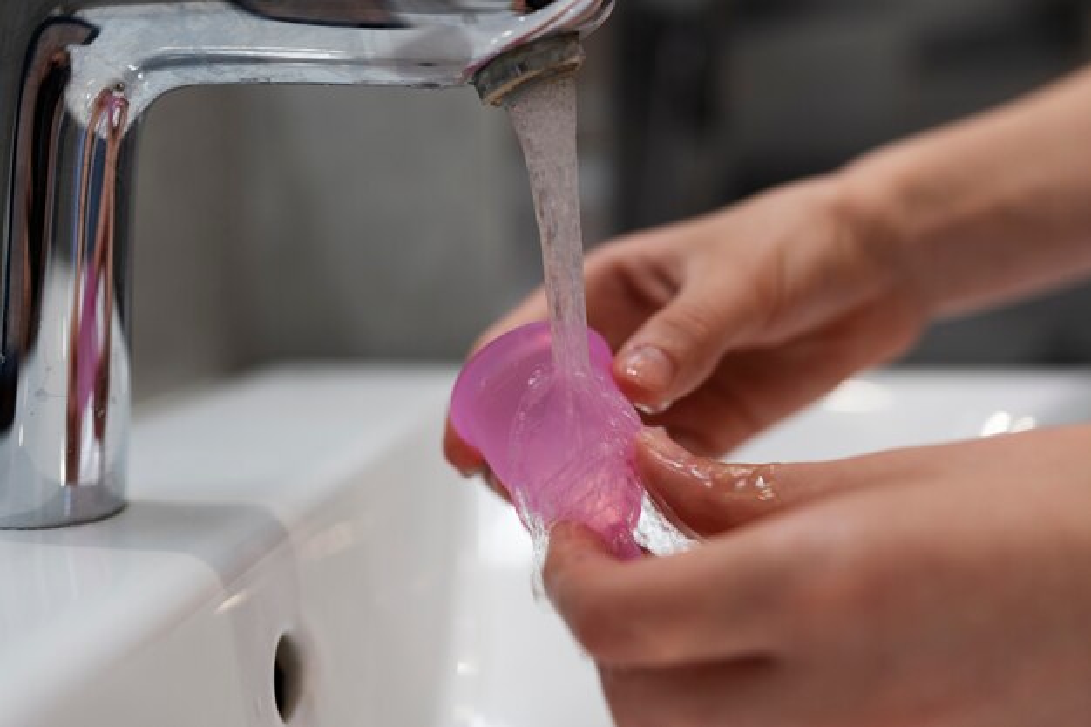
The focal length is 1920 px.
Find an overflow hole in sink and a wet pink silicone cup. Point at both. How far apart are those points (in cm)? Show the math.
Overflow hole in sink: pixel (286, 677), depth ~ 44.8 cm
Wet pink silicone cup: pixel (553, 434), depth ~ 41.1 cm
Offset across the image ~ 8.5 cm
Depth offset = 44.8 - 41.1 = 3.7 cm
Distance = sqrt(offset across the image**2 + depth offset**2) = sqrt(8.5**2 + 3.7**2) = 9.3 cm
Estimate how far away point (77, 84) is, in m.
0.41
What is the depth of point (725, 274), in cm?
49.6
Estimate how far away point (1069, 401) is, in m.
0.61
